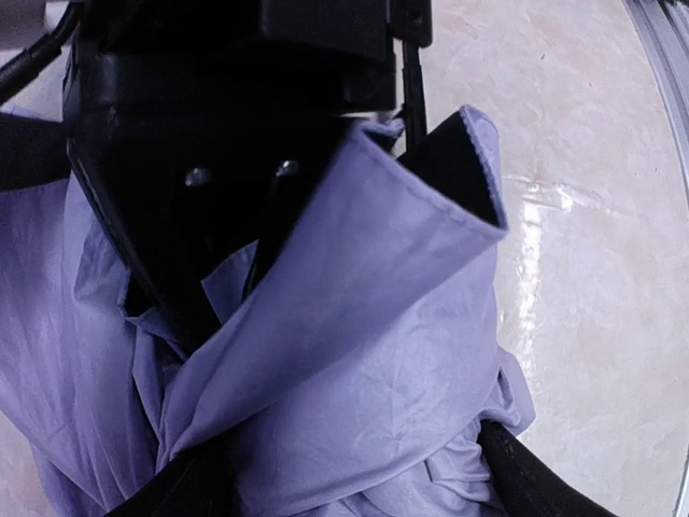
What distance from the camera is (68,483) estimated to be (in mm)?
110

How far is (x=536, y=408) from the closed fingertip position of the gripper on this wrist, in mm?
69

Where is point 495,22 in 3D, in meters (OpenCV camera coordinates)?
(0.080, -0.127, 0.165)

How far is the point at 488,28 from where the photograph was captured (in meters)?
0.164

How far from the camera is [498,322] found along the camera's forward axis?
126mm

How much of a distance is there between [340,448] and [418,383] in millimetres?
21

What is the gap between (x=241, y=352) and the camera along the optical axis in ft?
0.238

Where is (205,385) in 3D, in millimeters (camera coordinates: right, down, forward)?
(-32, 29, 80)

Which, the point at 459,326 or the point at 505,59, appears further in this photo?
the point at 505,59

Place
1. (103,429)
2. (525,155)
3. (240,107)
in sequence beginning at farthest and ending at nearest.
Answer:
1. (525,155)
2. (103,429)
3. (240,107)

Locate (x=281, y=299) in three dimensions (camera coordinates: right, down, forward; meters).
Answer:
(-0.012, 0.007, 0.068)

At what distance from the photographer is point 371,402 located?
0.235 feet

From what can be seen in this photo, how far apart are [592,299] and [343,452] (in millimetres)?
110

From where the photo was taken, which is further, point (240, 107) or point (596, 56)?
point (596, 56)

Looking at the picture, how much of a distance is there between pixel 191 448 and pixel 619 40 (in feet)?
0.910

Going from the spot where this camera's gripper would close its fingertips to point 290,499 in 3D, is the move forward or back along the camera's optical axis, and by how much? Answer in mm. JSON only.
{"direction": "back", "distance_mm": 23}

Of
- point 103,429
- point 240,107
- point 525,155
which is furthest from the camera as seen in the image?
point 525,155

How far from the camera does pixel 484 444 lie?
0.284 feet

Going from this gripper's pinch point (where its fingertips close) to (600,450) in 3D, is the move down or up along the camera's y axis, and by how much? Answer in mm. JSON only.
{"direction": "down", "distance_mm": 21}

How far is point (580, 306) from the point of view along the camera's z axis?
0.404 feet

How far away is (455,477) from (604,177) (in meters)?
0.136

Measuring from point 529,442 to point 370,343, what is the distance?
8.7 centimetres

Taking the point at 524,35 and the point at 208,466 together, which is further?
the point at 524,35

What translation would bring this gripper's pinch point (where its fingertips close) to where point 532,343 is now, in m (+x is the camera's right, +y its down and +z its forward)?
(0.065, -0.021, 0.028)

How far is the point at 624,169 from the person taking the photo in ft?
0.446

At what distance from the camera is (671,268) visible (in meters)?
0.122

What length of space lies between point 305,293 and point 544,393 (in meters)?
0.102
